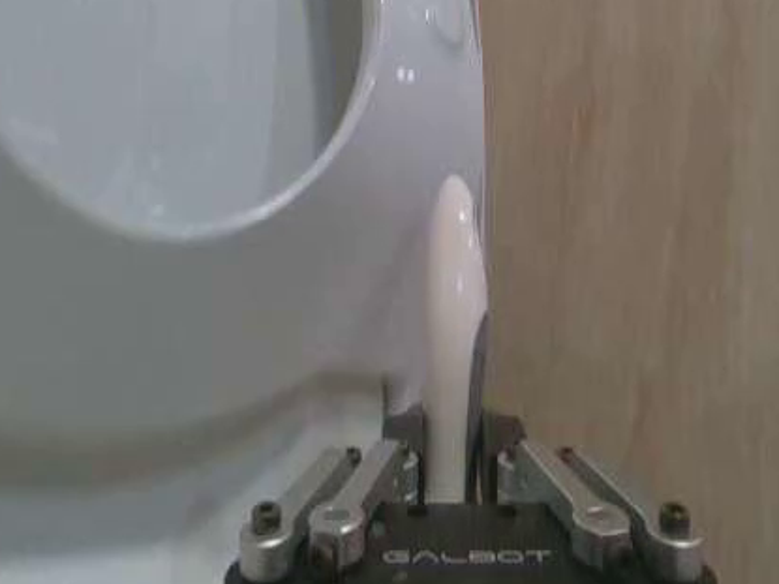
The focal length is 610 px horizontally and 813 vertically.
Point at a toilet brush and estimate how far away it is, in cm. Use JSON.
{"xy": [449, 329], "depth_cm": 20.0}
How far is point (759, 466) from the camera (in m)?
0.527
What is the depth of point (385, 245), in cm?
31.1
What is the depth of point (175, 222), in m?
0.308
